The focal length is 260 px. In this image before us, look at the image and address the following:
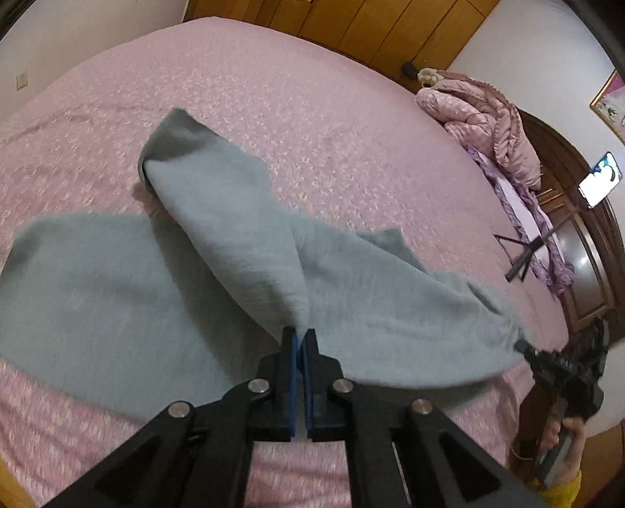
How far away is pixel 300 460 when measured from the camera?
5.96 inches

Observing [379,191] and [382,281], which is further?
[379,191]

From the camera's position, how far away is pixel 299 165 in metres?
0.309

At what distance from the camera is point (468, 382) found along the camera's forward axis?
22.9cm

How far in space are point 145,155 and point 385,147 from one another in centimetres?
43.8

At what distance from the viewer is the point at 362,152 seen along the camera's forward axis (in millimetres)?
411

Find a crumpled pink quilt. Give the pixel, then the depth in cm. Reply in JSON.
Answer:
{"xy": [479, 115], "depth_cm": 96.1}

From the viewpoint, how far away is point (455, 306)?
0.875 feet

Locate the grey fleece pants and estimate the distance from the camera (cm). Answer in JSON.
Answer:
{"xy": [231, 252], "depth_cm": 15.4}

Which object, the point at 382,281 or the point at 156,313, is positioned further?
the point at 382,281

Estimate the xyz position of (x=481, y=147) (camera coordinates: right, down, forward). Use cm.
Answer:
(85.9, -54.8, 99.7)

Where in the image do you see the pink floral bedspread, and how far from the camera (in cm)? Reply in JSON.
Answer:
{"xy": [305, 110], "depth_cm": 41.6}

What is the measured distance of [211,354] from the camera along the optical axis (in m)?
0.158

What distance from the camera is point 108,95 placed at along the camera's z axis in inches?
9.44

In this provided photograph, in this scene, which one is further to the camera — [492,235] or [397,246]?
[492,235]

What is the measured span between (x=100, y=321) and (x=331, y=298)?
0.187 m

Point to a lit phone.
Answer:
(599, 179)

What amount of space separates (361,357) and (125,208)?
24.1cm

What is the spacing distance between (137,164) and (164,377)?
8.11 inches

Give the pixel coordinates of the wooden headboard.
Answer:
(587, 244)

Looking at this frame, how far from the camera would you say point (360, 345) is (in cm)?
20.4

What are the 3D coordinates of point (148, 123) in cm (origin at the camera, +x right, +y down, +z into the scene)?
(-20.1, -16.8, 24.0)
